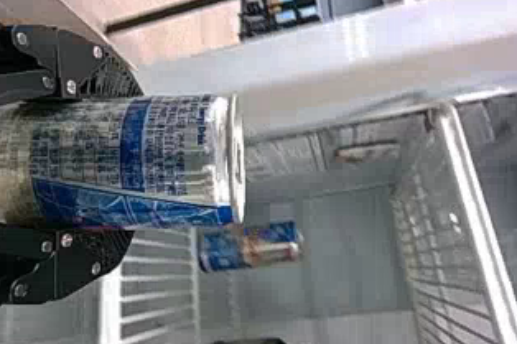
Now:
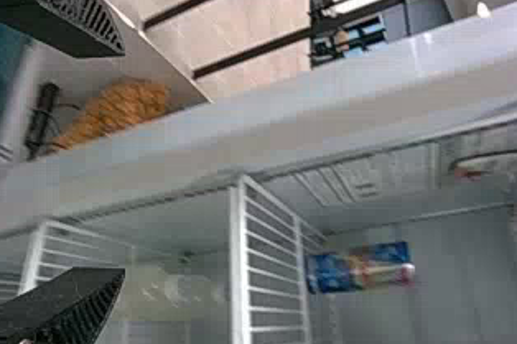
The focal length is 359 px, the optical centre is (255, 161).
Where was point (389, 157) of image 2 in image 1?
[274, 145]
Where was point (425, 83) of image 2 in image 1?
[292, 81]
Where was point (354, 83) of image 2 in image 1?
[226, 75]
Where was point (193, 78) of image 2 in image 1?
[104, 32]
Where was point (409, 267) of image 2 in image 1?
[293, 246]
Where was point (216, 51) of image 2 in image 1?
[134, 5]
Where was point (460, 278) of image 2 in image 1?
[346, 250]
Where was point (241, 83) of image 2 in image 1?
[162, 41]
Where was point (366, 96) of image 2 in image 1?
[236, 90]
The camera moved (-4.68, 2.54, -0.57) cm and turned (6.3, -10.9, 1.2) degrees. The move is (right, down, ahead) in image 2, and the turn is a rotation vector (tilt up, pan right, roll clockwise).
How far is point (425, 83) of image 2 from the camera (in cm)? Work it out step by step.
In image 1: (292, 81)
Lens distortion: small
Without the rotation = (292, 81) rotated by (-6.3, 10.9, -1.2) degrees = (361, 118)
Shift in x = 361 − 425 = -64 px
Pixels from centre = 361 − 255 = 106 px
Depth = (focal length × move right − pixels from centre × move ahead) / shift = (359 × (-4.68) − 106 × (-0.57)) / (-64) = (-1680.12 − (-60.42)) / (-64) = -1619.7 / (-64) = 25.3 cm
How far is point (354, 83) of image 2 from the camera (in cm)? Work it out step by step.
In image 1: (226, 75)
Lens distortion: small
Without the rotation = (226, 75) rotated by (-6.3, 10.9, -1.2) degrees = (293, 116)
Shift in x = 293 − 354 = -61 px
Pixels from centre = 293 − 255 = 38 px
Depth = (focal length × move right − pixels from centre × move ahead) / shift = (359 × (-4.68) − 38 × (-0.57)) / (-61) = (-1680.12 − (-21.66)) / (-61) = -1658.46 / (-61) = 27.2 cm
